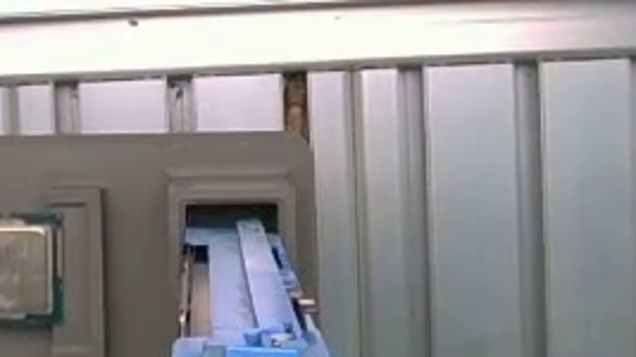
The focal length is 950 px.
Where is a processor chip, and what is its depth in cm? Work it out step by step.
Pixel: (8, 253)
Endpoints: (7, 217), (7, 320)
Apparent size = 320 - 217 = 103 px
Actual size ~ 3.4 cm
Distance = focal length * actual size / apparent size = 950 * 3.4 / 103 = 31.4 cm
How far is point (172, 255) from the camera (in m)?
0.314
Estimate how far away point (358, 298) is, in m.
0.328
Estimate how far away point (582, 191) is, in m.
0.325
